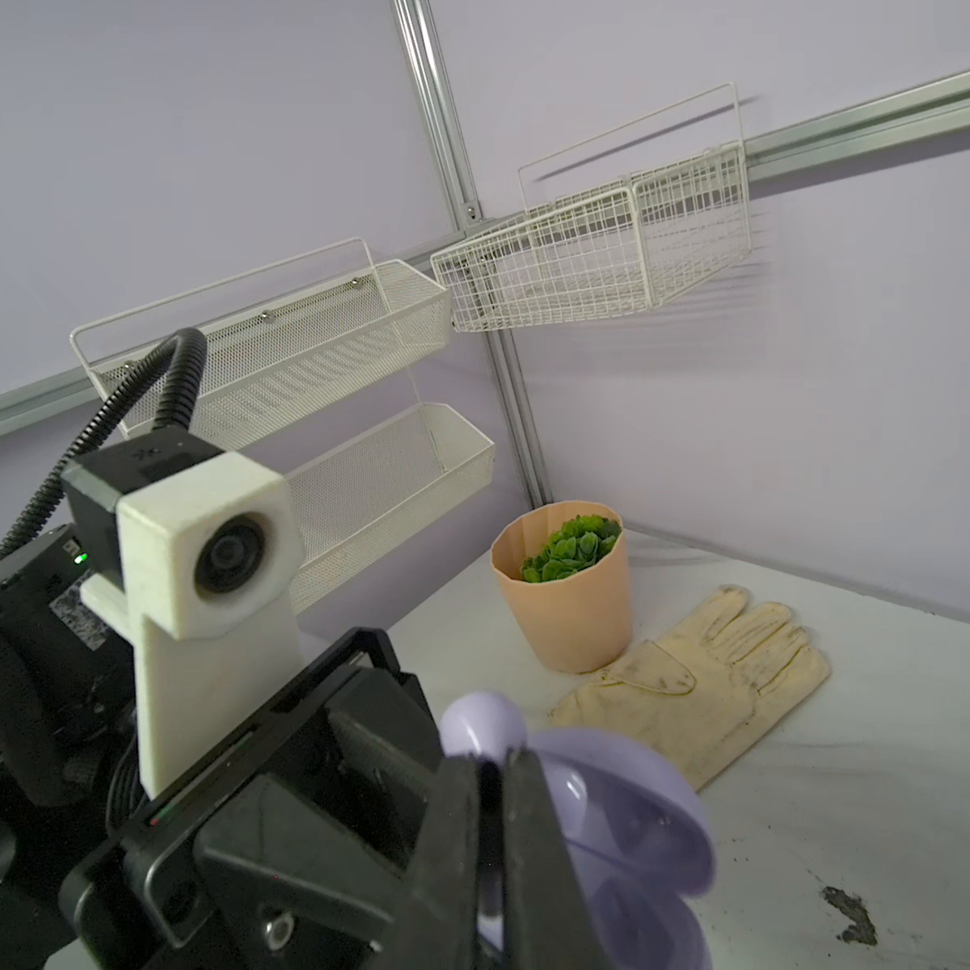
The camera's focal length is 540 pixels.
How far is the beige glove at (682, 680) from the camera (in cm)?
46.4
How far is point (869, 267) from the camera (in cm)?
43.9
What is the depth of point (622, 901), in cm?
9.9
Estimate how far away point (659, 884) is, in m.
0.10
